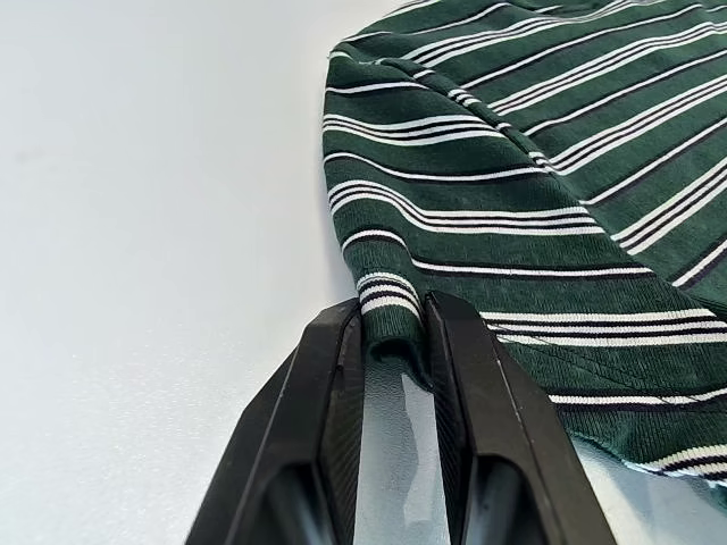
> distance camera the surface at <366, 323>
8.4 cm
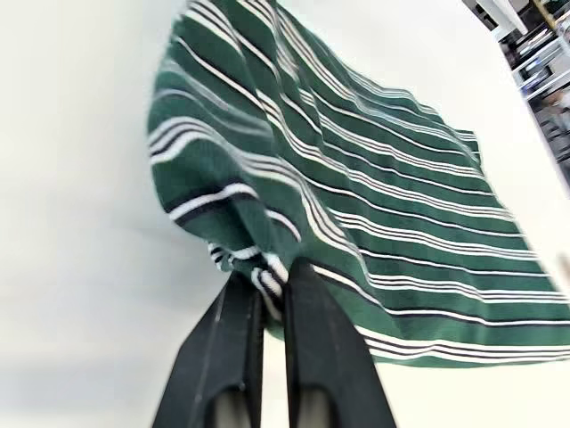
> distance camera the surface at <26, 232>
10.6 cm
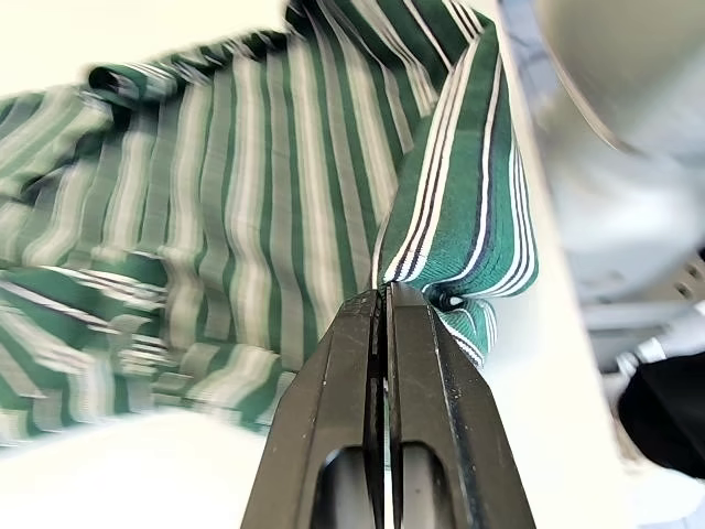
> distance camera the surface at <507, 489>
4.9 cm
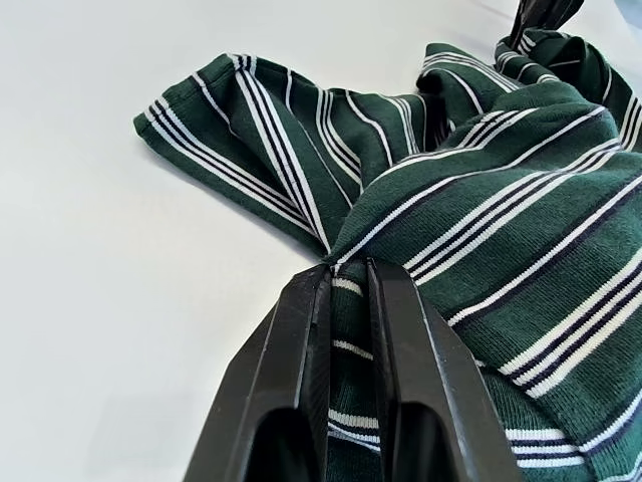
> distance camera the surface at <195, 99>
12.5 cm
